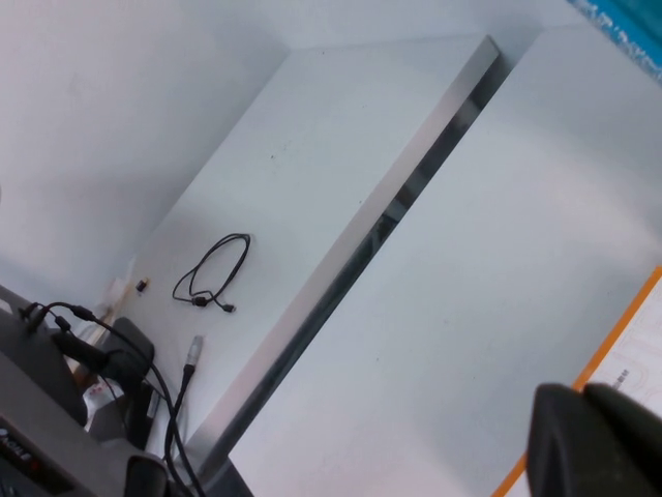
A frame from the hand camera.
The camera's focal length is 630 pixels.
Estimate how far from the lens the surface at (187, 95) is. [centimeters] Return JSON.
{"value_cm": 115.9}
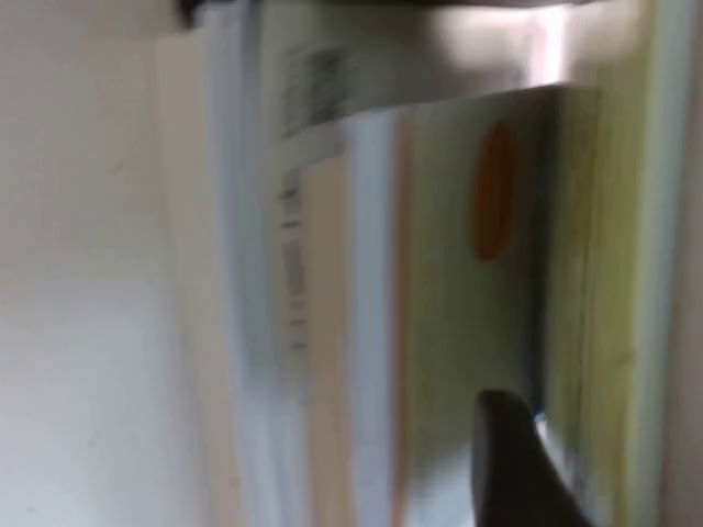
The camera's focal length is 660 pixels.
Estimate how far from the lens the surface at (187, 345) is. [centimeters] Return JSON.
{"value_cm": 23.9}
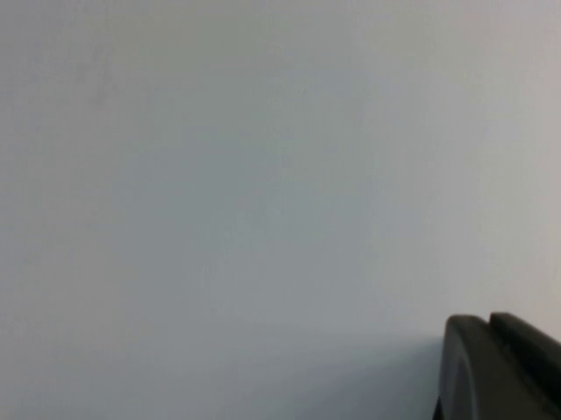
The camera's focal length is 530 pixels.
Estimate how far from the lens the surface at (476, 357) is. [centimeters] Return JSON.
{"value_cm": 9.0}
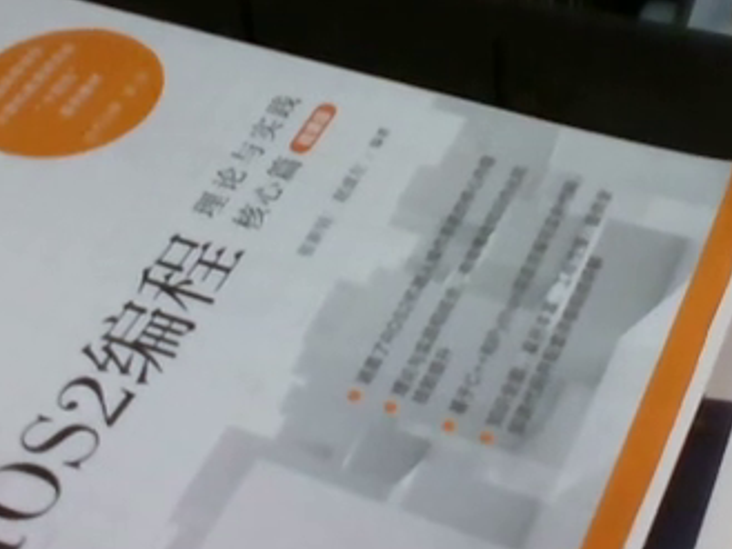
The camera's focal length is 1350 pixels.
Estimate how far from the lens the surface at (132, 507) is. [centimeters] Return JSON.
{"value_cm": 27.5}
